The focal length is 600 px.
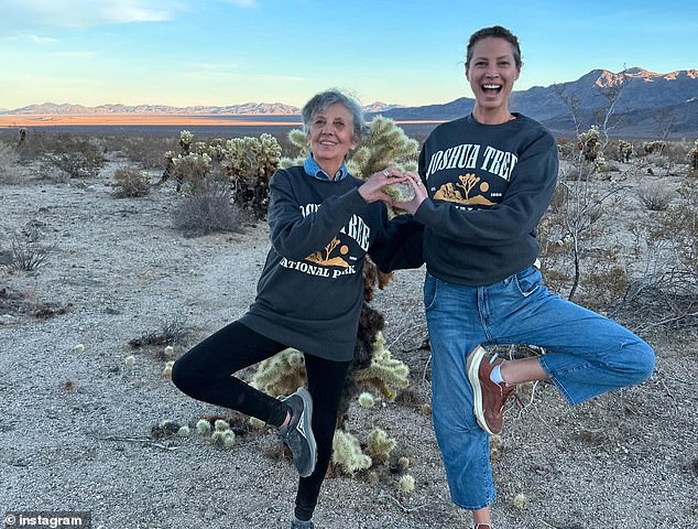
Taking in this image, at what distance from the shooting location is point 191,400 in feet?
13.9

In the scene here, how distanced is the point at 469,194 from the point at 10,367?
391 cm

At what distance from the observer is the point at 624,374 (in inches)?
91.7

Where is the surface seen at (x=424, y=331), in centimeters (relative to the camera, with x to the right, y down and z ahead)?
(69, 61, 544)

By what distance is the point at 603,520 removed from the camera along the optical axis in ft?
9.82

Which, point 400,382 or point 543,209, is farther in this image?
point 400,382

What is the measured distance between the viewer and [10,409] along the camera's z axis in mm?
3930

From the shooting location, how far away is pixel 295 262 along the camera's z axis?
8.28 feet

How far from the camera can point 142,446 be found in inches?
141

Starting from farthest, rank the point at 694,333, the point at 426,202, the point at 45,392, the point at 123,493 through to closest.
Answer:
the point at 694,333 > the point at 45,392 > the point at 123,493 > the point at 426,202

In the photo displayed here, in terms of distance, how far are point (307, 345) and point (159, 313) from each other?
4.01 m

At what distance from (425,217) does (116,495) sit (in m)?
2.14

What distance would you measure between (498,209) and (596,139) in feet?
61.5

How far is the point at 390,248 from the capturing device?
2.78 metres

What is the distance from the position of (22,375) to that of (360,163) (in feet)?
10.4

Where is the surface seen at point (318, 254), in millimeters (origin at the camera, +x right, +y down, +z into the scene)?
(-128, -44, 2525)

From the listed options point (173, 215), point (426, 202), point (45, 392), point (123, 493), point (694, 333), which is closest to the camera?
point (426, 202)

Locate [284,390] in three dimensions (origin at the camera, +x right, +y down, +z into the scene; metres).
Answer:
(-0.35, 0.69, 3.25)

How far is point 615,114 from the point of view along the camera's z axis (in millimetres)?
4859

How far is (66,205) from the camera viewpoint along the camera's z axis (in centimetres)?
1196

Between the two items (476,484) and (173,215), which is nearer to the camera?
(476,484)

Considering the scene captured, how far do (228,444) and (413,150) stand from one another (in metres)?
2.03

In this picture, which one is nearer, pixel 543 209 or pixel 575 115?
pixel 543 209
